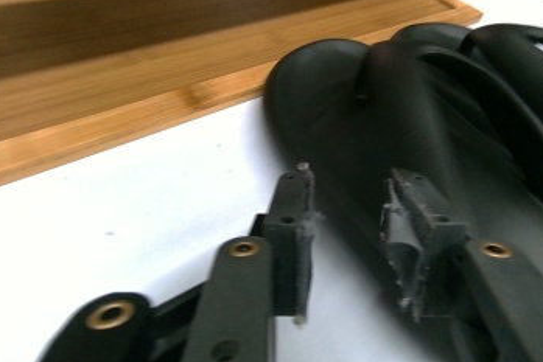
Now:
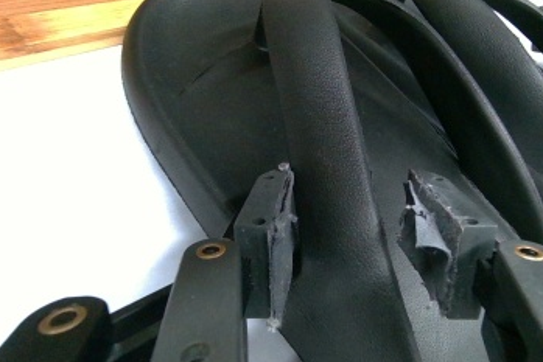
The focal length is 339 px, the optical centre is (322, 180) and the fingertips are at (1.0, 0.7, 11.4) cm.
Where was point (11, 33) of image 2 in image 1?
[192, 97]
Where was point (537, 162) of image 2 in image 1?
out of view
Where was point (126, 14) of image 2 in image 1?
[261, 76]
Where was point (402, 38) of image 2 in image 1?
[472, 85]
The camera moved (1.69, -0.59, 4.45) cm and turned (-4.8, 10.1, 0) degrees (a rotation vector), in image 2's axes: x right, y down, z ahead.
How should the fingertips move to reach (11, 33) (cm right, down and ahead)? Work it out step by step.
Match in image 1: (192, 97)
Lens distortion: small
Without the rotation = (192, 97) rotated by (4.8, -10.1, 0) degrees = (113, 57)
Shift in x = 113 - 11 = 102 px
Pixels from centre = 113 - 322 = -209 px
Depth = (focal length × move right - pixels from centre × move ahead) / shift = (339 × 1.69 - (-209) × 4.45) / 102 = (572.91 - (-930.05)) / 102 = 1502.96 / 102 = 14.7 cm
Right of the camera = (x - centre x) × depth / focal length = (11 - 322) × 14.7 / 339 = -13.5 cm
Down from the camera = (y - centre y) × depth / focal length = (33 - 180) × 14.7 / 339 = -6.4 cm
From the fingertips = (right, down, depth) - fingertips = (-13.5, -6.4, 14.7) - (1.0, 0.7, 11.4) = (-14.5, -7.1, 3.3) cm
Is that point where the fingertips would close? no
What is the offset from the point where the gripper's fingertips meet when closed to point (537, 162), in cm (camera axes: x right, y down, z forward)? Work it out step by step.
Match in image 1: out of view, so can't triangulate
Estimated depth ≈ 17.5 cm
Right of the camera = (x - centre x) × depth / focal length = (537 - 322) × 17.5 / 339 = 11.1 cm
Down from the camera = (y - centre y) × depth / focal length = (162 - 180) × 17.5 / 339 = -0.9 cm
From the fingertips = (right, down, depth) - fingertips = (11.1, -0.9, 17.5) - (1.0, 0.7, 11.4) = (10.1, -1.6, 6.1) cm
Is that point where the fingertips would close? no
